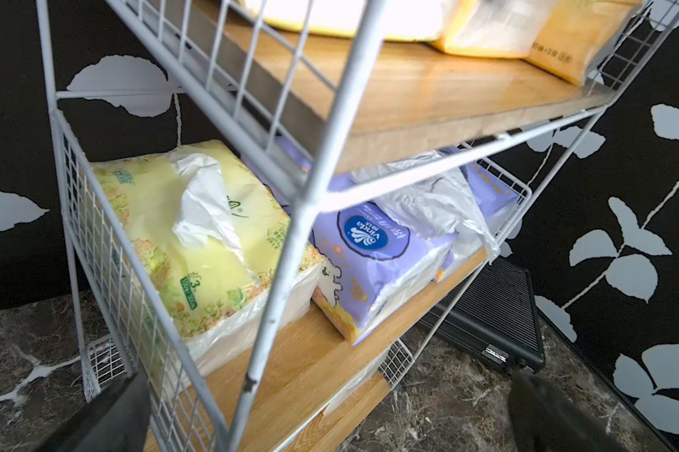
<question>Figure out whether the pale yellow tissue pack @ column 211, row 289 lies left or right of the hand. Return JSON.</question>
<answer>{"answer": "left"}</answer>
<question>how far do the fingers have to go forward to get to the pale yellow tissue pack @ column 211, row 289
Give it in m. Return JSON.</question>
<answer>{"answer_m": 0.067}</answer>
